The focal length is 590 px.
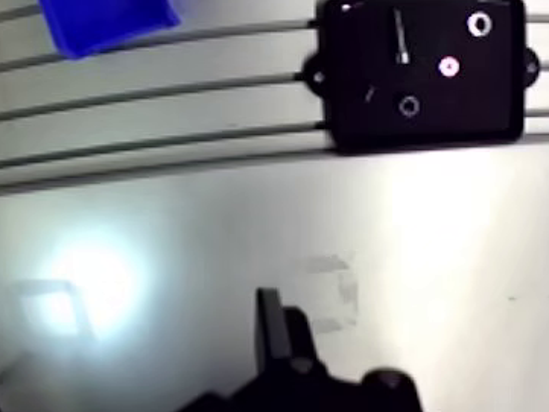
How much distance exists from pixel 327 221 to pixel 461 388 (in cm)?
30.5

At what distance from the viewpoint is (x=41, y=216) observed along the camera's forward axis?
568 mm

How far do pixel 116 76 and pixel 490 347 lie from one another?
531 mm

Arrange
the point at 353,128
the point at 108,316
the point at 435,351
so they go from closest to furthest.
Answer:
the point at 353,128 < the point at 108,316 < the point at 435,351

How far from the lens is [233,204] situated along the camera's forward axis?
0.577m

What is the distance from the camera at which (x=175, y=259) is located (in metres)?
0.598

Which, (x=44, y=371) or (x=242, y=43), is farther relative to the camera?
(x=44, y=371)

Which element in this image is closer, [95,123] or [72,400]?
[95,123]

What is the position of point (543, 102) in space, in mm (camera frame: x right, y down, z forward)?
(287, -111, 566)

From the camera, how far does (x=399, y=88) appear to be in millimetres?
545

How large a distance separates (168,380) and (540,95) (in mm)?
533

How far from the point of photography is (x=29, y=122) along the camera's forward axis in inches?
21.27

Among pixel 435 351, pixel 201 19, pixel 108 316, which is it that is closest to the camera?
pixel 201 19

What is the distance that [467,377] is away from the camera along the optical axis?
691mm

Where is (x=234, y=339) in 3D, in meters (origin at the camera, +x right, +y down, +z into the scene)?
(-0.043, 0.150, 0.641)

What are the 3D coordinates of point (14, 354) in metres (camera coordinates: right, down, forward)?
(-0.312, 0.179, 0.637)

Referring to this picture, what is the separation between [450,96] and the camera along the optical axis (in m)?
0.552

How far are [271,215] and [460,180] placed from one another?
0.199 m

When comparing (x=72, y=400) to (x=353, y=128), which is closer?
(x=353, y=128)

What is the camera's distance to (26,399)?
66.6 centimetres

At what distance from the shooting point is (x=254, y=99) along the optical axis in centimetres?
55.0

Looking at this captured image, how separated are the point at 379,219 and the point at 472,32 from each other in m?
0.213

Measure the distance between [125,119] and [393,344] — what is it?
392mm
